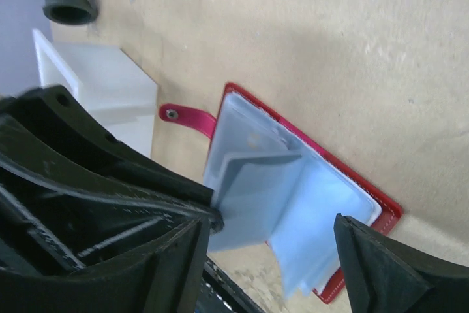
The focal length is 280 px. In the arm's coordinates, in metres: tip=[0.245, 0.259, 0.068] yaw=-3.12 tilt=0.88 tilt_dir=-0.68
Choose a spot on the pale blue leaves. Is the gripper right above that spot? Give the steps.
Pale blue leaves: pixel (301, 215)
Going straight down, the gripper lands at: (327, 201)
Gap right in the picture ≈ -0.022 m
Gap up in the picture ≈ -0.017 m
Picture right, in the arm's axes = (cos(yaw), sin(yaw)) = (cos(-3.12), sin(-3.12)) = (-1.000, -0.022)
Picture up, in the arm's axes = (-sin(yaw), cos(yaw)) = (0.022, -1.000)
Move = gap right × picture right + gap up × picture up = -0.022 × (-1.000, -0.022) + (-0.017) × (0.022, -1.000) = (0.022, 0.017) m
New position = tip + move = (0.245, 0.259) + (0.022, 0.017) = (0.267, 0.276) m
Length of the move = √(0.022² + 0.017²) = 0.028 m
Lined up (within 0.02 m)? 0.028 ≥ 0.02, so no
